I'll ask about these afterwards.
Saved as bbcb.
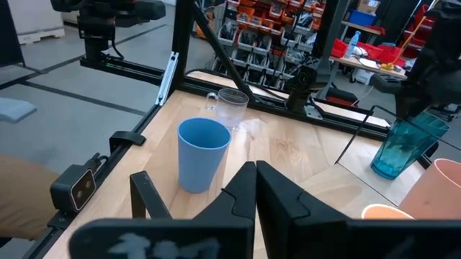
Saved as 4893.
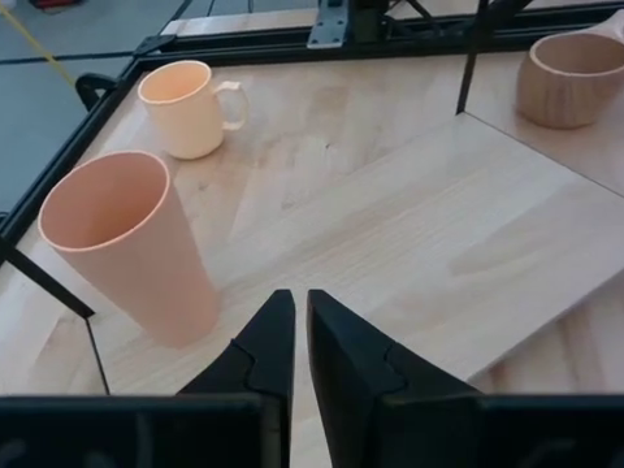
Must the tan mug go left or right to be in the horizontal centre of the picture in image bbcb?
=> Left.
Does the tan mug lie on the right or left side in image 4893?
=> Left.
